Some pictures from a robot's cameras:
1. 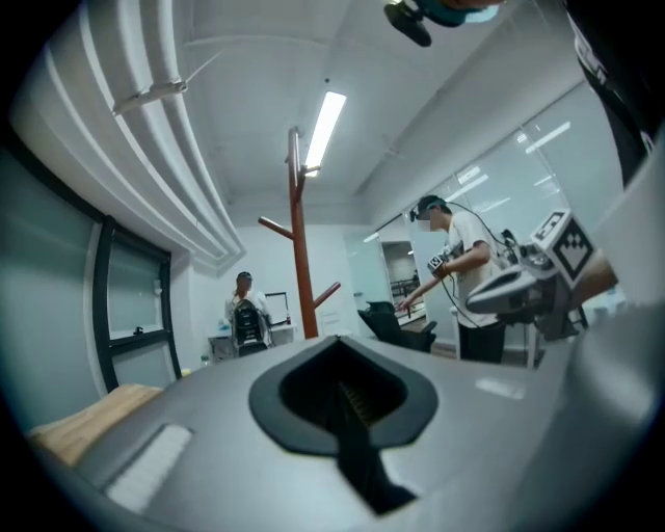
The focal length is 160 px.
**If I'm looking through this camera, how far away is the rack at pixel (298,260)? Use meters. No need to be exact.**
Around 0.4 m

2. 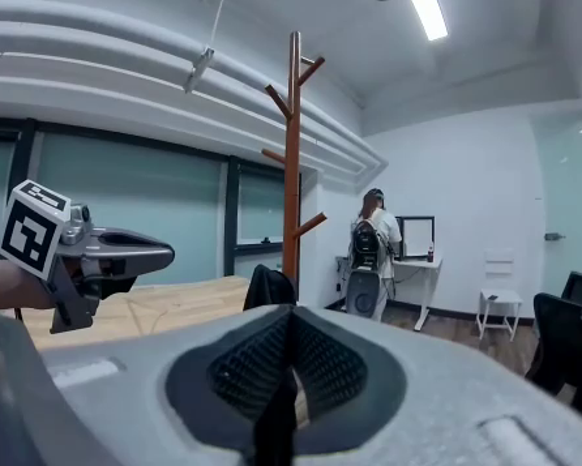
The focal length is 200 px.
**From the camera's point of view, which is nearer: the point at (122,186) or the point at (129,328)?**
The point at (129,328)

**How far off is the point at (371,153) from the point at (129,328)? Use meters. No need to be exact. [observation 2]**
Around 2.6 m

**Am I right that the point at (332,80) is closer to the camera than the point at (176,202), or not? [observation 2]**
No

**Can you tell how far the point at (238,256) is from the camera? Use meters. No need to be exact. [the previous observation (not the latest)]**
Around 2.6 m

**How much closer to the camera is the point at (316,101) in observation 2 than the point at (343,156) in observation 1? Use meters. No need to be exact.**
0.5 m

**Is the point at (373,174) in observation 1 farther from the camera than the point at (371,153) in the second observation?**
Yes

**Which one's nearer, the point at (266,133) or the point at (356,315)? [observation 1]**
The point at (266,133)

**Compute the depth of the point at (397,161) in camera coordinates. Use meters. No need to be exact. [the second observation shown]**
Around 2.5 m

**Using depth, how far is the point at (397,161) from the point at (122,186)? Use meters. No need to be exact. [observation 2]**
Around 3.2 m

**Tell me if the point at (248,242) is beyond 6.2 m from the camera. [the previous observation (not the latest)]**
No

